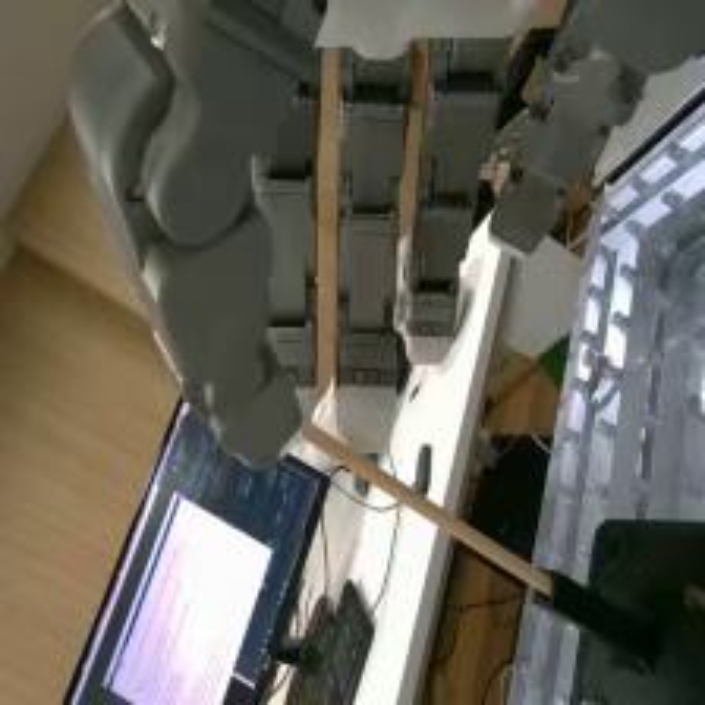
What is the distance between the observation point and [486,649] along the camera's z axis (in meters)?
1.462

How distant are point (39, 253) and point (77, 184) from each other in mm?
348

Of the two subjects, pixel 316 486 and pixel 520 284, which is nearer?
pixel 520 284

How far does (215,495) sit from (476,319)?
0.549 meters

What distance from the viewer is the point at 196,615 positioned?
79.2 centimetres

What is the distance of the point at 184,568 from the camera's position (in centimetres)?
80.6

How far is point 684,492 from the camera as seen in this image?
0.184 meters

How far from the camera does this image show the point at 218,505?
0.828 m

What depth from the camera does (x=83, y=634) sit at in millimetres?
2170

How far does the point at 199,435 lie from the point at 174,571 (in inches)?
7.60

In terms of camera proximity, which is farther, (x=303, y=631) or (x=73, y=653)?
(x=73, y=653)

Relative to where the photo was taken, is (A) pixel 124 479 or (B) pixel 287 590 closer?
(B) pixel 287 590

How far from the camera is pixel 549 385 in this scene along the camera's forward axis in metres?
1.692

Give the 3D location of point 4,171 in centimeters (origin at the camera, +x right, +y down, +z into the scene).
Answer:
(-178.9, -68.7, 217.4)

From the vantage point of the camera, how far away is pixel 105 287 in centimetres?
231.0

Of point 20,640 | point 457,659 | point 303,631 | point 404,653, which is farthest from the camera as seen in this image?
point 20,640

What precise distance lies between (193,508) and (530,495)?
649 mm

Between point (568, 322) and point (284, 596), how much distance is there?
2.020 ft

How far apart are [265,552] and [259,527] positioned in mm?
37

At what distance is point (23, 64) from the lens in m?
2.045

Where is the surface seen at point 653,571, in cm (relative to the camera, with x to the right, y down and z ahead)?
(11.4, 6.4, 16.4)

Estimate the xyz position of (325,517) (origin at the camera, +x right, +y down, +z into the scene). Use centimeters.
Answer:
(-7.8, 31.2, 107.0)

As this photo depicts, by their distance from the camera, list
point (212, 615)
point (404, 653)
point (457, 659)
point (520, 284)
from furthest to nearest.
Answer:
point (457, 659), point (212, 615), point (520, 284), point (404, 653)
